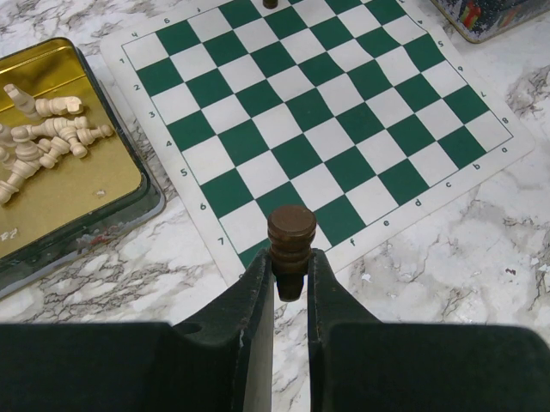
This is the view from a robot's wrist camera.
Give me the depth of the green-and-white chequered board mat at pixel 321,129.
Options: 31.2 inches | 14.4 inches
14.4 inches
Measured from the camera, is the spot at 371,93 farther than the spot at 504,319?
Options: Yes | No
Yes
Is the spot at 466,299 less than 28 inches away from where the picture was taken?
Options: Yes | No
Yes
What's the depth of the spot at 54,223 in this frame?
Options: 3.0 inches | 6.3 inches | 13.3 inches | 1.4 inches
13.3 inches
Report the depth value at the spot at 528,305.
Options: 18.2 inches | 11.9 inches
11.9 inches
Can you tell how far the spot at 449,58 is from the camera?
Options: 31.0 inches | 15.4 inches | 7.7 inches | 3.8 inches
15.4 inches
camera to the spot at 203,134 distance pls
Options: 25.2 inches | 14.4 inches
14.4 inches
